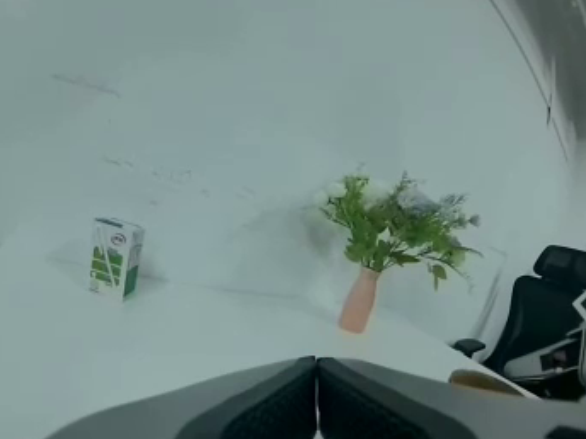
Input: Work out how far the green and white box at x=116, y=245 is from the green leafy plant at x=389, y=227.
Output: 43.8 cm
